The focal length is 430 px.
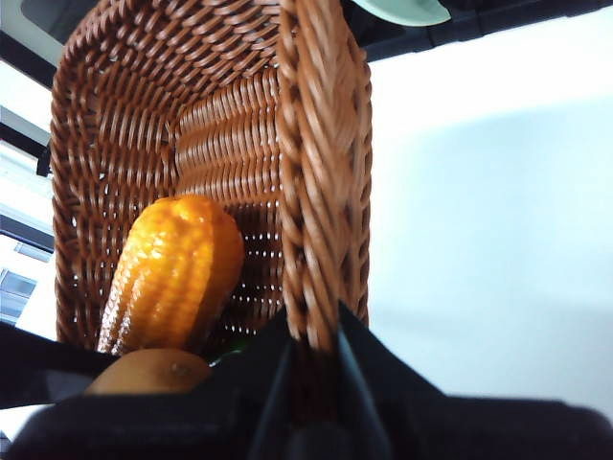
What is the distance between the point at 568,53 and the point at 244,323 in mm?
335

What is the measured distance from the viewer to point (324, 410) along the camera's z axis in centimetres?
10.7

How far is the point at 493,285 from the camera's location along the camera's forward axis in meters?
0.31

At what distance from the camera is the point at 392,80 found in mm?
472

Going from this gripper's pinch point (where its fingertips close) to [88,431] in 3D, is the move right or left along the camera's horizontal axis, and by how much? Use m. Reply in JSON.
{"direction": "left", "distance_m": 0.029}

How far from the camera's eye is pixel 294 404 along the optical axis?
108mm

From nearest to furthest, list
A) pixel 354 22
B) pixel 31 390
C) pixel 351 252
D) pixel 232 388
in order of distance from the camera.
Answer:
pixel 232 388, pixel 351 252, pixel 31 390, pixel 354 22

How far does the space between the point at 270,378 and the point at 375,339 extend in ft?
0.10

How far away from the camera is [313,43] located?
109mm

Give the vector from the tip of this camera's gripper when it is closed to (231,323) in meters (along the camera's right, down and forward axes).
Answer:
(-0.043, 0.018, 0.094)

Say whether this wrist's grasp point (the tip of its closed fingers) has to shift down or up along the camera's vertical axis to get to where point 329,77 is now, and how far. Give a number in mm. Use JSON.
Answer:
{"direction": "up", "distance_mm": 68}

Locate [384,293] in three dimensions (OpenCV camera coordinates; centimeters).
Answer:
(5.8, 5.4, 35.7)

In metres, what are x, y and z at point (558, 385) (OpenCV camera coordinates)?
(0.145, 0.093, 0.256)

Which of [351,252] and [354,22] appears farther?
[354,22]

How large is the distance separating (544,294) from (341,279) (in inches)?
8.49

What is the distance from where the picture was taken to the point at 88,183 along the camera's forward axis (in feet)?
0.79

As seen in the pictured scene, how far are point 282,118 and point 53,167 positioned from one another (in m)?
0.18

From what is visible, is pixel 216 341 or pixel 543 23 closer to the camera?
pixel 216 341

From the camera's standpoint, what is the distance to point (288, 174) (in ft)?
0.36

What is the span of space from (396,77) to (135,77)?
30.6 cm

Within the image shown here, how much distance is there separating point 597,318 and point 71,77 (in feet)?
1.08

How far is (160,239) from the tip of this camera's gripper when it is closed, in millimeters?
85

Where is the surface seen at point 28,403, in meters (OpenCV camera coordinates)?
(-0.110, 0.068, 0.166)

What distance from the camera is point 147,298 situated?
0.18 m

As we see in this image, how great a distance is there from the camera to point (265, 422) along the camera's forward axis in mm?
81

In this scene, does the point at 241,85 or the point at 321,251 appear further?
the point at 241,85

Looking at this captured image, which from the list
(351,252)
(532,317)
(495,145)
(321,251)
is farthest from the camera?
(495,145)
